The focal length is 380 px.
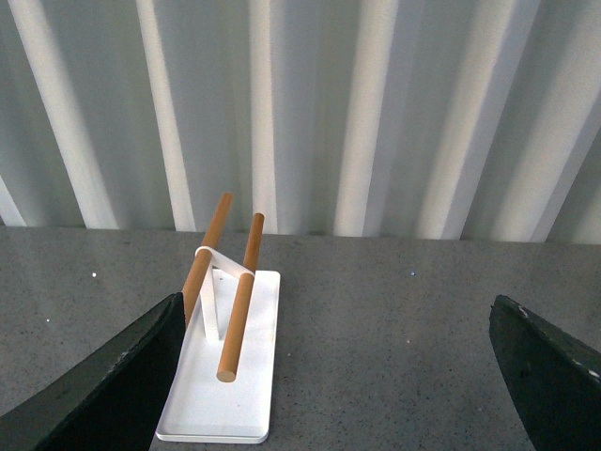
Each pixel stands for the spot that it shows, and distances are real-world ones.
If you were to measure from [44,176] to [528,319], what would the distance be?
2.461 feet

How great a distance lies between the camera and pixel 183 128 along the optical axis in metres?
0.548

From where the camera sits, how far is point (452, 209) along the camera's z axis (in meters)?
0.644

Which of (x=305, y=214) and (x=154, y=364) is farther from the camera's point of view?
(x=305, y=214)

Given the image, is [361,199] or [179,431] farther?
[361,199]

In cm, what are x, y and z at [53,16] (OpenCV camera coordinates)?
(-31.1, -27.1, 46.9)

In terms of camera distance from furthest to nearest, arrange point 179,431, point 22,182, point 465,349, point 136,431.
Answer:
1. point 22,182
2. point 465,349
3. point 179,431
4. point 136,431

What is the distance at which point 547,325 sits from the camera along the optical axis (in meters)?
0.084

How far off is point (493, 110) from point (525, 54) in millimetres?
88

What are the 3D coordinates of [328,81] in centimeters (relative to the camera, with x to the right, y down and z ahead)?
(4.1, -22.0, 55.0)

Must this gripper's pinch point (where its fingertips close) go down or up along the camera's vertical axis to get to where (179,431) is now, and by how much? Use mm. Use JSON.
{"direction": "down", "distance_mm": 170}

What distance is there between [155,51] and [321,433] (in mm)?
491

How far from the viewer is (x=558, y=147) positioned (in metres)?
0.572

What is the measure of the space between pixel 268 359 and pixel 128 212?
0.397 metres

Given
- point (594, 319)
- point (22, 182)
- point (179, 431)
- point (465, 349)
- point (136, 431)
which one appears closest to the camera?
point (136, 431)

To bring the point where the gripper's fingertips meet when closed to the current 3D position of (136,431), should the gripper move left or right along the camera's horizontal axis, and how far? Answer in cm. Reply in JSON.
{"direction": "left", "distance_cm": 4.3}

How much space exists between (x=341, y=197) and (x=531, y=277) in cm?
33.0

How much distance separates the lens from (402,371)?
426mm

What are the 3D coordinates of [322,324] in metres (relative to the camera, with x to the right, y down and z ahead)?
(0.028, 0.120, 0.483)

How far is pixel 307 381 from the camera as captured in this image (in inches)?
16.15

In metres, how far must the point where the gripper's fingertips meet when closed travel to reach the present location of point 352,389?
0.341

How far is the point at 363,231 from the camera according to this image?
0.670 metres

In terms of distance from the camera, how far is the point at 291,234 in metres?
0.672

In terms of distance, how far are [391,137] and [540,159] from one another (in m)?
0.249

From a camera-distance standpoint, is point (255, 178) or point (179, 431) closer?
point (179, 431)

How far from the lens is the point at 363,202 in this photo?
0.630m

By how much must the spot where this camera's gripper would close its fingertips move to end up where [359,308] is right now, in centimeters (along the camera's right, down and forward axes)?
(7.1, 8.5, 41.0)
